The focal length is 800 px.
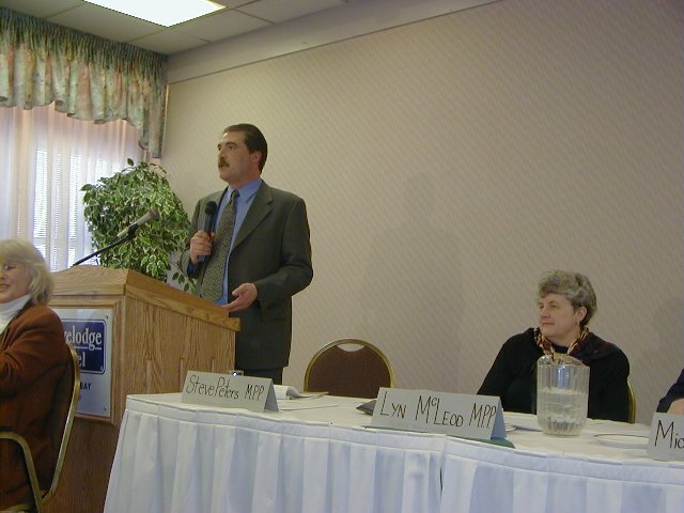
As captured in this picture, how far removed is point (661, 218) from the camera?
3.37 metres

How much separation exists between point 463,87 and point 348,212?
94cm

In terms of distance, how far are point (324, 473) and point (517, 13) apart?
116 inches

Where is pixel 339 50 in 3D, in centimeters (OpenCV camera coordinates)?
(-2, -117, 457)

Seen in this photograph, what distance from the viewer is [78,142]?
17.1ft

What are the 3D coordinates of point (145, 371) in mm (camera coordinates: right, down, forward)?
(-528, 309, 2160)

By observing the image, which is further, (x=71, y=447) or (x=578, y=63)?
(x=578, y=63)

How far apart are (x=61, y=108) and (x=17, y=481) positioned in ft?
11.3

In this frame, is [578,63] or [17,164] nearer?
[578,63]

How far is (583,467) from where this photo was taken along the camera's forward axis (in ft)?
4.06

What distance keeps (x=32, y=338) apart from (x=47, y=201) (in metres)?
3.13

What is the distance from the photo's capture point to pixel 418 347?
4094 millimetres

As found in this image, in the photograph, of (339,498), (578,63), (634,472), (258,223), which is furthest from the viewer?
(578,63)

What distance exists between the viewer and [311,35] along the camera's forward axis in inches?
184

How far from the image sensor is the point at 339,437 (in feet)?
4.96

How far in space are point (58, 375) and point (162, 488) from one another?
0.58 metres

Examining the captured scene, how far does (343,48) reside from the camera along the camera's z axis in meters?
4.55

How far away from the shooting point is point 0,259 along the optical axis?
2361 mm

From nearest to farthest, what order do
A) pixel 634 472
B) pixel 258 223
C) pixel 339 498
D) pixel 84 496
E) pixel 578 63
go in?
pixel 634 472, pixel 339 498, pixel 84 496, pixel 258 223, pixel 578 63

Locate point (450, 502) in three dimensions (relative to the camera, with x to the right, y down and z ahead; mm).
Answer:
(181, 411, 1338)

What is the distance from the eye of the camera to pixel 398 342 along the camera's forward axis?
4.18 m

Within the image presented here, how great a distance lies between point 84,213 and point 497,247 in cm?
260
